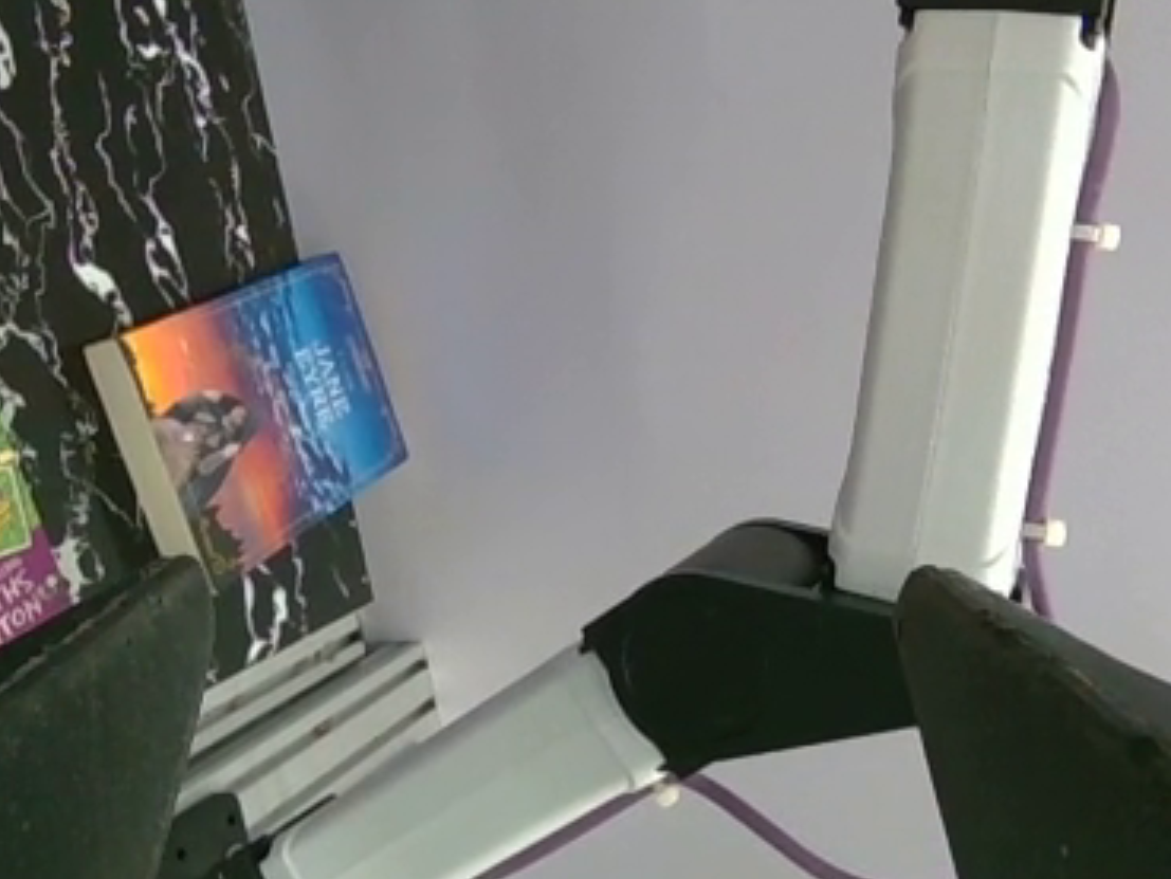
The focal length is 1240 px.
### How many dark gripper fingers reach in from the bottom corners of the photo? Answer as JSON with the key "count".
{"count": 2}

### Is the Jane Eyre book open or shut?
Shut, front cover up

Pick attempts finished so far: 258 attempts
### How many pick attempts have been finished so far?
So far, 258 attempts have been finished.

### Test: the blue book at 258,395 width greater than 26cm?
no

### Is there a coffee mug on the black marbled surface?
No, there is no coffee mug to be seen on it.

